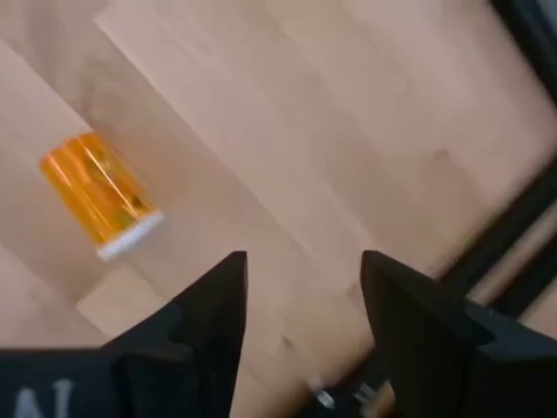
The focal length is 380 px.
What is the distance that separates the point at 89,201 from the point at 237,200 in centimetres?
9.8

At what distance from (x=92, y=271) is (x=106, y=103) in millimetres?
111

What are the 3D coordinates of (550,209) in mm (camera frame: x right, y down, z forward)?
(243, 1, 340)

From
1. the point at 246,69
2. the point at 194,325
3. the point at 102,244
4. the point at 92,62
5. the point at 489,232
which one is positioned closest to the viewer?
the point at 194,325

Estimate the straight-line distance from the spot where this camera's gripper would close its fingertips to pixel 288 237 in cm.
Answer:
17.2

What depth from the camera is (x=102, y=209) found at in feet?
0.682

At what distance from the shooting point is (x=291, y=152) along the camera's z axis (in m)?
0.275

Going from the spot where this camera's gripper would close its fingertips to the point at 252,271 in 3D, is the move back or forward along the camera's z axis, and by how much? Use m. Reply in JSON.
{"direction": "forward", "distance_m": 0.167}

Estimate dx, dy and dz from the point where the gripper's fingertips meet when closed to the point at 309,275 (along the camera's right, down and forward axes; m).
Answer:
(0.016, 0.032, 0.180)

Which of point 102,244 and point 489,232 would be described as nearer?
point 102,244

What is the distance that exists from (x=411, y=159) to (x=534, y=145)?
0.126 m

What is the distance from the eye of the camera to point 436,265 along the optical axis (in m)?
0.321

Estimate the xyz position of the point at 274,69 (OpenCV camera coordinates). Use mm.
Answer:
(-3, -99, 266)

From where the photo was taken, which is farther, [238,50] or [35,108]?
[238,50]

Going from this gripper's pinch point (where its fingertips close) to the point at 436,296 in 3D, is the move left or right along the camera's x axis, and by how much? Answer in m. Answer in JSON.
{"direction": "right", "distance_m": 0.026}

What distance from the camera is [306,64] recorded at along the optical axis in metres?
0.272

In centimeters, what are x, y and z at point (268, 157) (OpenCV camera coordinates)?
(-0.7, -3.7, 27.1)

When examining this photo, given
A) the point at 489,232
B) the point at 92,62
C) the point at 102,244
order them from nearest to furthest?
the point at 102,244 < the point at 92,62 < the point at 489,232

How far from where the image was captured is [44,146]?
0.231 m

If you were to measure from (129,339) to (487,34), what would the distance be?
0.360m

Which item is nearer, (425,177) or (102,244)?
(102,244)

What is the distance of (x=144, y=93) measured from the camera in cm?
24.4

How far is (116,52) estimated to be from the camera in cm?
23.6

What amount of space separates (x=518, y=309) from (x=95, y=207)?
34.7 cm

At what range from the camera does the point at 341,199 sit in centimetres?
29.1

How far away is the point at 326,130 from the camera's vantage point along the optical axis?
11.08 inches

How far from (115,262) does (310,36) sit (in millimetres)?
210
